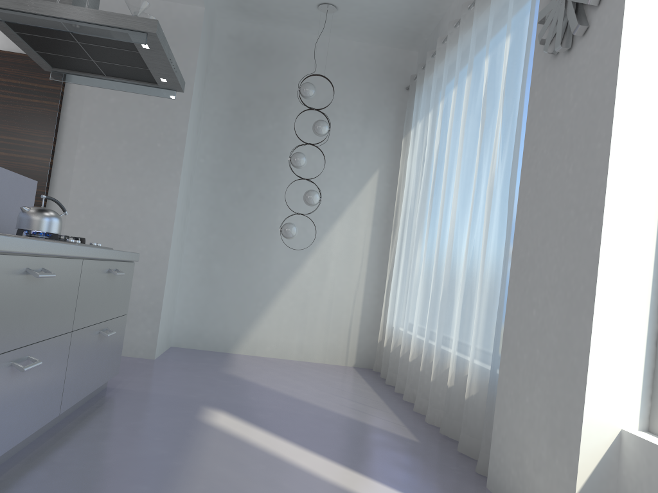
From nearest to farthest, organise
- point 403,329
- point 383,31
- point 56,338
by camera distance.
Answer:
point 56,338, point 403,329, point 383,31

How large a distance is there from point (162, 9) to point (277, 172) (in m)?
1.90

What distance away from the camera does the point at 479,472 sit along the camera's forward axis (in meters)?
2.91

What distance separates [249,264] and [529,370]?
3917 mm

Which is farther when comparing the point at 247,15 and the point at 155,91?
the point at 247,15

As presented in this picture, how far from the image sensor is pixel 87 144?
16.5 feet

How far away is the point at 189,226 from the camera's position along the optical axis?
5.94m

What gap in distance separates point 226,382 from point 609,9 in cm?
350

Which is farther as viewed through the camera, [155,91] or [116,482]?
[155,91]

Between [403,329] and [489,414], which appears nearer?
[489,414]

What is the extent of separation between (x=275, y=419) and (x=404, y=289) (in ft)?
6.69

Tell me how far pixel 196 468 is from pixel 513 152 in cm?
232

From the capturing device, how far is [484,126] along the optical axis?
11.8 feet

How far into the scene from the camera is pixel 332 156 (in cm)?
613

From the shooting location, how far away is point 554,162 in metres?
2.49

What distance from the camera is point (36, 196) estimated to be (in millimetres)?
4900

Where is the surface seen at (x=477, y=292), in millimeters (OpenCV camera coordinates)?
(867, 268, 3319)

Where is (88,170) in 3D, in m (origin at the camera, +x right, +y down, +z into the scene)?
(-2.12, -0.67, 5.01)

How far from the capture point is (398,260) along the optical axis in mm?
5485

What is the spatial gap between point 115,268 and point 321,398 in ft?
5.92

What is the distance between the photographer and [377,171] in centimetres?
618

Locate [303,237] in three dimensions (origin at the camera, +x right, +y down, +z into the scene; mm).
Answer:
(-270, -99, 6059)

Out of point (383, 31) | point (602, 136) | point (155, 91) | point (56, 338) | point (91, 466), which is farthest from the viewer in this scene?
point (383, 31)
